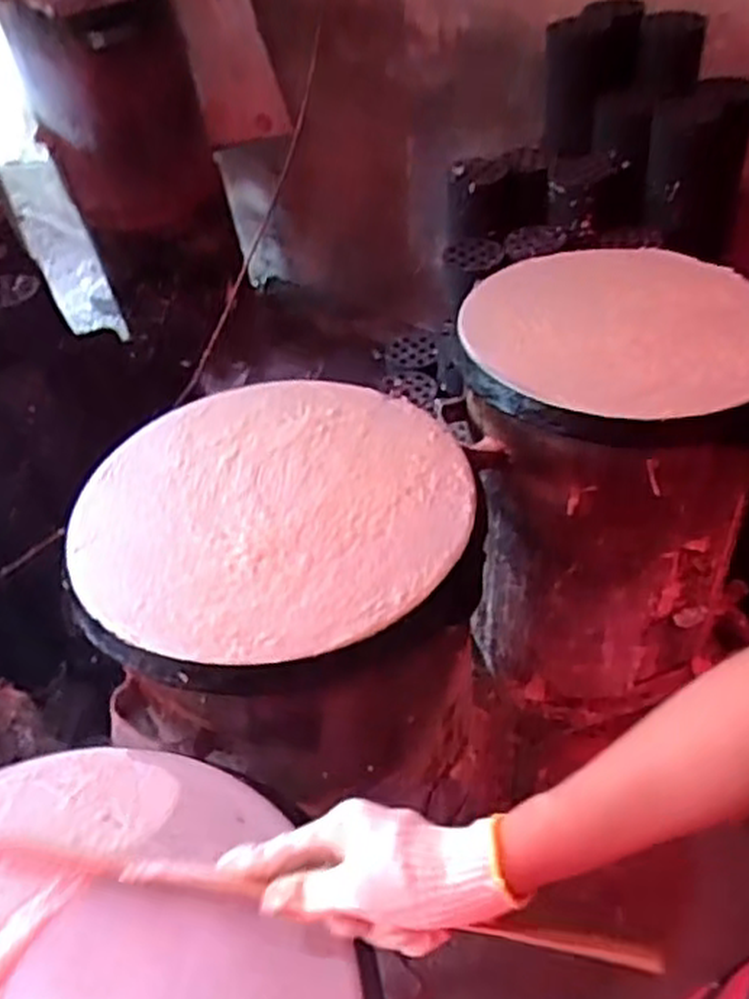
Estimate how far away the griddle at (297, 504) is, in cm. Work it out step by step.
Endpoints: (66, 528), (475, 528)
Physical span ~ 39.0 cm
Span in pixels = 475 - 66 = 409 px
Focal length ~ 830 px
Distance from the camera = focal length * physical span / span in pixels = 830 * 39.0 / 409 = 79.1 cm
